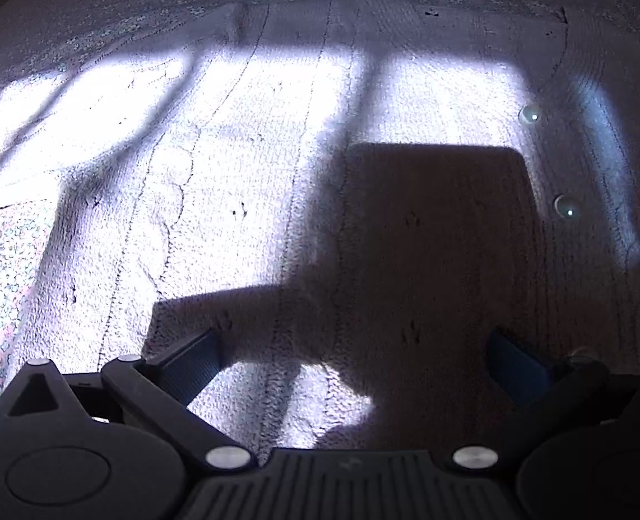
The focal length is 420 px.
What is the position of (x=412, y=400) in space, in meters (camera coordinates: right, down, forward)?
(0.030, 0.047, 0.131)

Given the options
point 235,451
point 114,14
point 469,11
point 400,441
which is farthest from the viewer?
point 114,14

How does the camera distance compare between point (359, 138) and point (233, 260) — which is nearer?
point (233, 260)

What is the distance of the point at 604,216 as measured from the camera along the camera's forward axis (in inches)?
6.05

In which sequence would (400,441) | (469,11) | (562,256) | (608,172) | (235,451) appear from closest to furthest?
(235,451), (400,441), (562,256), (608,172), (469,11)

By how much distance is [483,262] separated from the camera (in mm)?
151

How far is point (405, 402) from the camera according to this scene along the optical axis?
0.430 feet

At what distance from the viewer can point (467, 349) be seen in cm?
13.6

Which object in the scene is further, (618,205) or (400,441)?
(618,205)

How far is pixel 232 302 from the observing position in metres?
0.156

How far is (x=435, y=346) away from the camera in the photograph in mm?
139

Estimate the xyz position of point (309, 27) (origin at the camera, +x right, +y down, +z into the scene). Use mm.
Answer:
(-9, -156, 252)

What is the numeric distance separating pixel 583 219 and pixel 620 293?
36mm

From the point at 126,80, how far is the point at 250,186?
14.9 cm

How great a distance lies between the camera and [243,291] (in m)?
0.158

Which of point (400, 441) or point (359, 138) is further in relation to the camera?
point (359, 138)

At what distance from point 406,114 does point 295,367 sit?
0.135 metres

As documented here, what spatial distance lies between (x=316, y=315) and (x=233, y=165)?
3.34 inches

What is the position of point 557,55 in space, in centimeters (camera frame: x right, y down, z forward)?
(15.8, -13.7, 22.5)

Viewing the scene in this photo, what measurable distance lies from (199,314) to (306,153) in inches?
3.45

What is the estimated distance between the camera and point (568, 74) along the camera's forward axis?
212mm

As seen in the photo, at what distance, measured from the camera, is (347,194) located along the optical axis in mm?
175

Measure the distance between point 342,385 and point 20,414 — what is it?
0.324 ft
